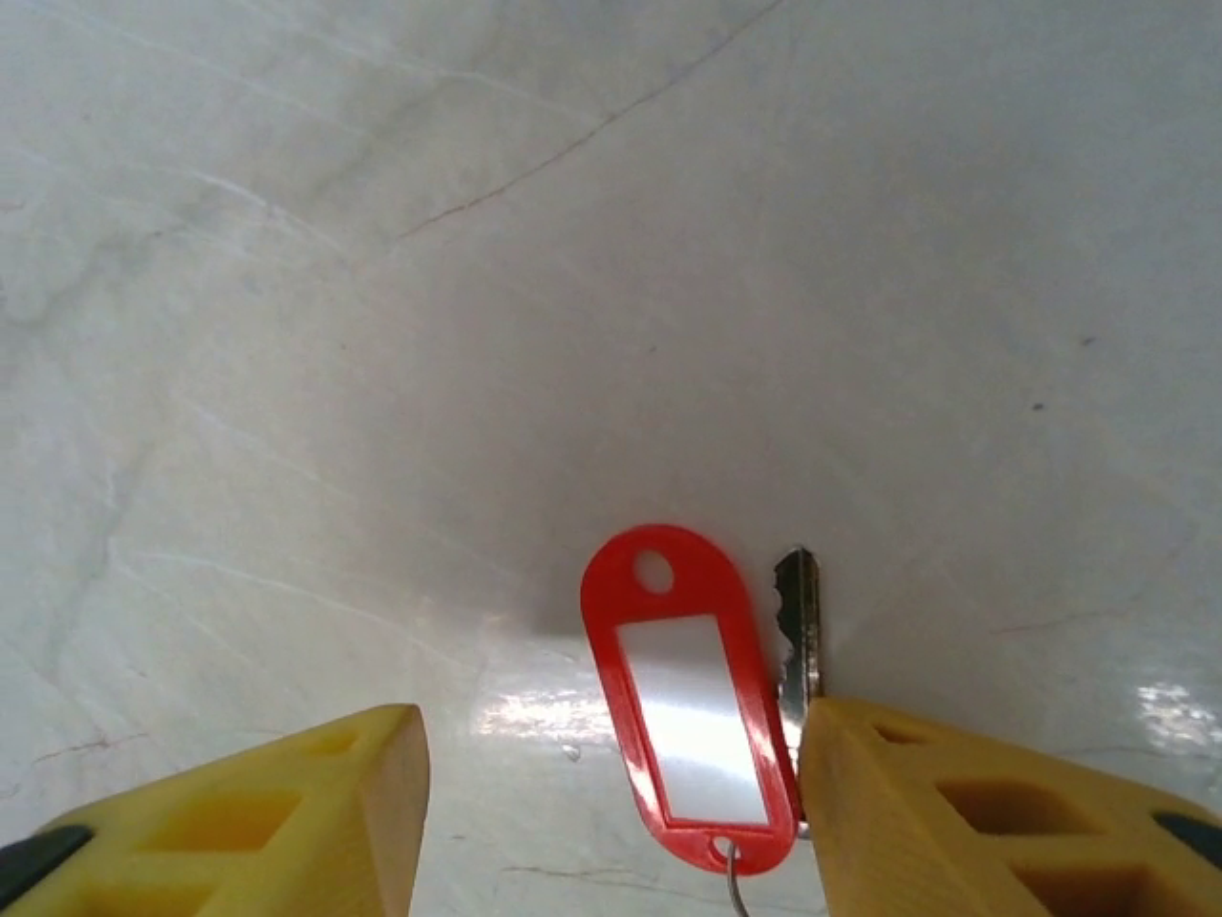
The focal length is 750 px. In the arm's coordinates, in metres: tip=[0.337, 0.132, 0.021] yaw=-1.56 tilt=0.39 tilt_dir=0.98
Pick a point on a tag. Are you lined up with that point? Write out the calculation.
Tag: pixel (690, 688)
Going straight down, the gripper lands at: (635, 705)
Offset right in the image ≈ 0.007 m
Offset up in the image ≈ 0.004 m
Image right, in the arm's axes = (cos(yaw), sin(yaw)) = (cos(-1.56), sin(-1.56)) = (0.011, -1.000)
Image up, in the arm's axes = (-sin(yaw), cos(yaw)) = (1.000, 0.011)
Move = offset right * image right + offset up * image up = 0.007 * (0.011, -1.000) + 0.004 * (1.000, 0.011) = (0.004, -0.007) m
New position = tip + move = (0.337, 0.132) + (0.004, -0.007) = (0.341, 0.125) m
Length of the move = sqrt(0.004^2 + (-0.007)^2) = 0.008 m
Lined up (within 0.02 m)? 0.008 < 0.02, so yes
